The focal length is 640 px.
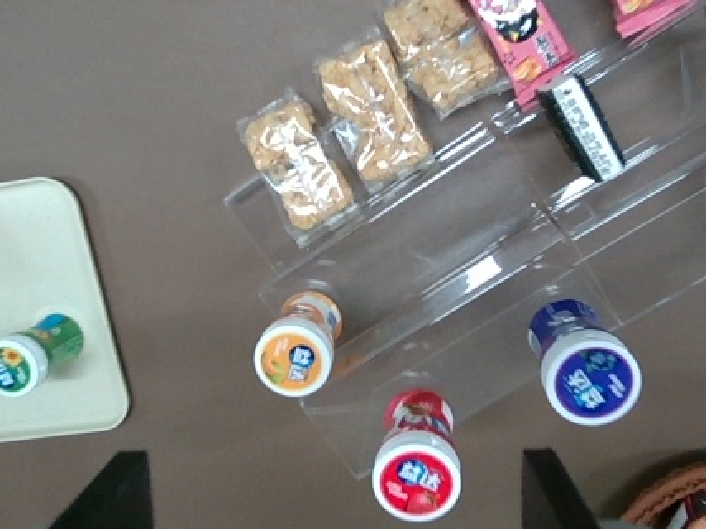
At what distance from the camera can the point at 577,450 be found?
2.061 ft

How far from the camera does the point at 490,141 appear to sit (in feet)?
1.830

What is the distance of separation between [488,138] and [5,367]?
1.564 feet

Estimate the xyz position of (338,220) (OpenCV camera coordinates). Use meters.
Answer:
(-0.012, -0.038, 0.551)

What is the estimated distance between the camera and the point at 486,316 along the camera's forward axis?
1.666 ft

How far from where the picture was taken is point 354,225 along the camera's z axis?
22.23 inches

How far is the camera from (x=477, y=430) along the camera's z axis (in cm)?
63.6

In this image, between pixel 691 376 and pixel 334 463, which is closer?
pixel 691 376

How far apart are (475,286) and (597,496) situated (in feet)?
0.913

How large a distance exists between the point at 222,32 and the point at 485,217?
0.291 m

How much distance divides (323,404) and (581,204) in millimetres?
274

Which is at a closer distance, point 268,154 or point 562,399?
point 562,399

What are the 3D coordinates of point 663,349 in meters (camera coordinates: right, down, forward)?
(0.294, 0.081, 0.592)

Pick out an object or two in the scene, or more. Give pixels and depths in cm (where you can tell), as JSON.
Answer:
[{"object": "blue bottle", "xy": [589, 374], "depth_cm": 36.8}, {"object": "red bottle", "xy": [415, 476], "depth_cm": 39.7}, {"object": "clear stand", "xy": [508, 285]}, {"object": "orange bottle", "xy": [296, 356], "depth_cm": 45.0}]

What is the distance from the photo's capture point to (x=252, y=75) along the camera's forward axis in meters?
0.575

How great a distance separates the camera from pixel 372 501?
2.200 ft

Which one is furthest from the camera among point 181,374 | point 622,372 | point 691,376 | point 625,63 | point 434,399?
point 181,374

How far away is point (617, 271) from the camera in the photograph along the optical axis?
1.890 ft
